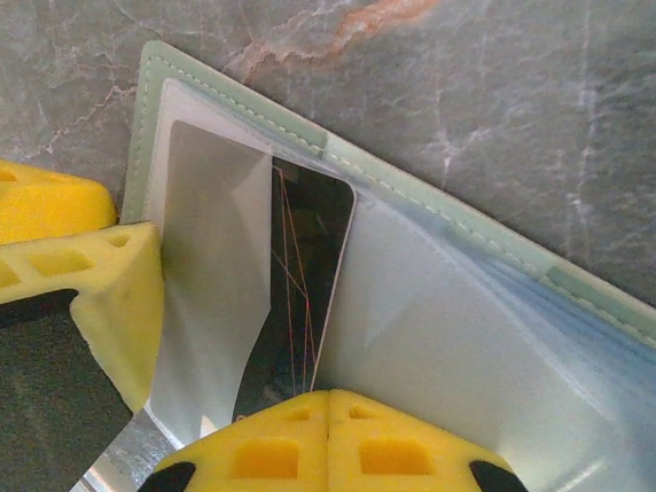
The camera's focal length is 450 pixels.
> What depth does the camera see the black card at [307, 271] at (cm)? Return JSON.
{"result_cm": 9.2}
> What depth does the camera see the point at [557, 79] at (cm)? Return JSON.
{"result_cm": 6.3}
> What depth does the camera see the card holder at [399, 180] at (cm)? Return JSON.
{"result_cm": 7.8}
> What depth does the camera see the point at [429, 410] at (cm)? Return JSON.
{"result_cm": 8.5}
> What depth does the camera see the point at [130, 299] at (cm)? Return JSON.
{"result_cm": 9.3}
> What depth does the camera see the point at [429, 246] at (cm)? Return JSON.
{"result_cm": 7.7}
